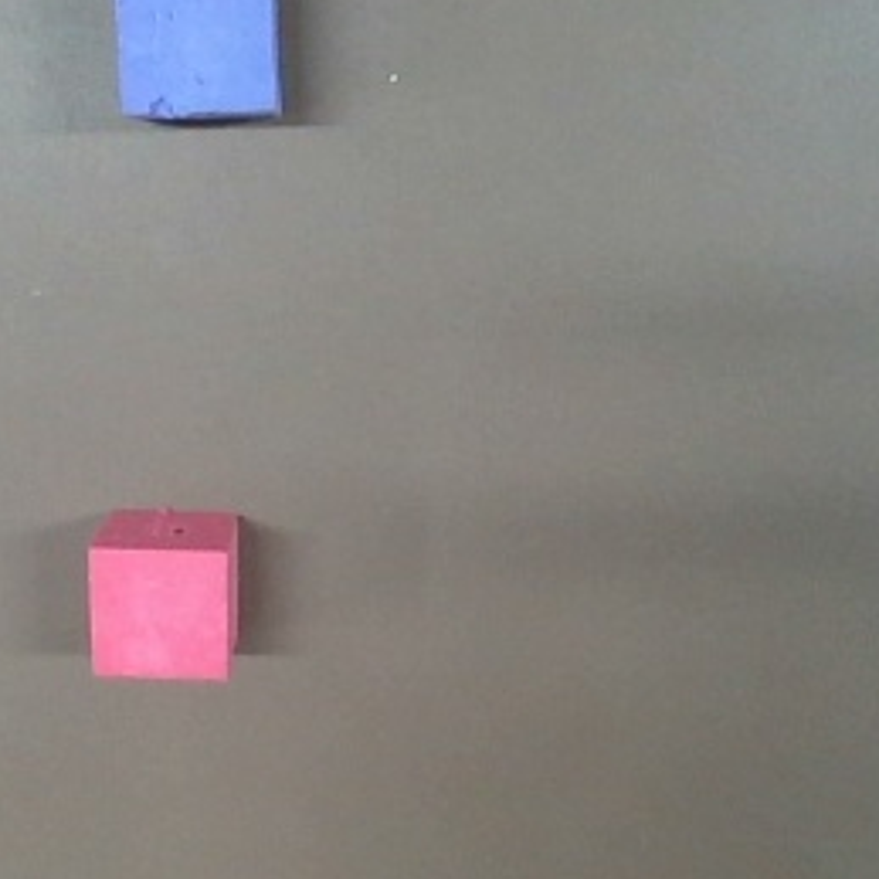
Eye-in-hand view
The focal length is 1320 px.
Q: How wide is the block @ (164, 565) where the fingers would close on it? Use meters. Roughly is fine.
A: ~0.06 m
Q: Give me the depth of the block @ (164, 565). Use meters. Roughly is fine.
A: ~0.56 m
